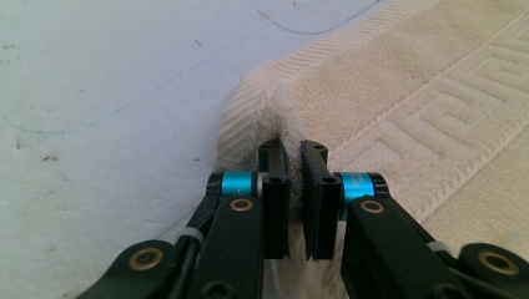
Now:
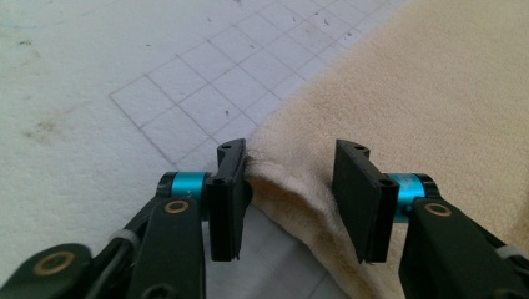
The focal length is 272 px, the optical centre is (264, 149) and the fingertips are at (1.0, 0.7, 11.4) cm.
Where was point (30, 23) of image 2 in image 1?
[57, 125]
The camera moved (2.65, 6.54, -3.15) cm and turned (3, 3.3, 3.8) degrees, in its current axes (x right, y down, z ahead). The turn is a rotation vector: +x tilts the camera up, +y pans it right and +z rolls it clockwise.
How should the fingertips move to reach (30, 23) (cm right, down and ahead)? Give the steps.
Same point in image 1: (57, 125)
Lens distortion: small
Corrected for the turn = (57, 125) rotated by (-3, -3.3, -3.8) degrees = (31, 153)
Disparity in y = 153 − 23 = 130 px
Pixels from centre = 153 − 149 = 4 px
Depth = (focal length × move down − pixels from centre × move ahead) / disparity = (272 × 6.54 − 4 × (-3.15)) / 130 = (1778.88 − (-12.6)) / 130 = 1791.48 / 130 = 13.8 cm
Right of the camera ≈ -12.0 cm
Down from the camera ≈ -6.5 cm
Offset = (right, down, depth) − fingertips = (-12.0, -6.5, 13.8) − (1.0, 0.7, 11.4) = (-13.0, -7.2, 2.4) cm
If I closed now, would that point be between the fingertips? no
